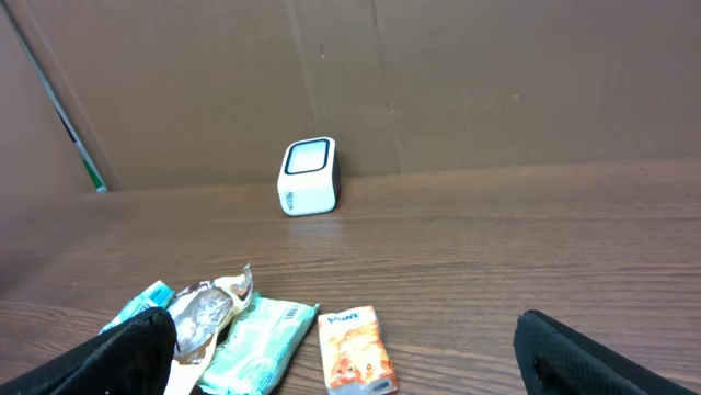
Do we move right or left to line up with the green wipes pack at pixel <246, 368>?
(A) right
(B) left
(B) left

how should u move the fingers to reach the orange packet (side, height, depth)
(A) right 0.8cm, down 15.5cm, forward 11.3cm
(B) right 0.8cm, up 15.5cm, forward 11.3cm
(A) right 0.8cm, down 15.5cm, forward 11.3cm

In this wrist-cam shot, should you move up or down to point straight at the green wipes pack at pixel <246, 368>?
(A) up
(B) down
(B) down

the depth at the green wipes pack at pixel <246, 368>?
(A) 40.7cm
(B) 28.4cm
(B) 28.4cm

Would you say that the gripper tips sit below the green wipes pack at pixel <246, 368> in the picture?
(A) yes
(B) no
(B) no

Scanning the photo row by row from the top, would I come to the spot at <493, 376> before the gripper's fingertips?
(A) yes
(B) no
(B) no

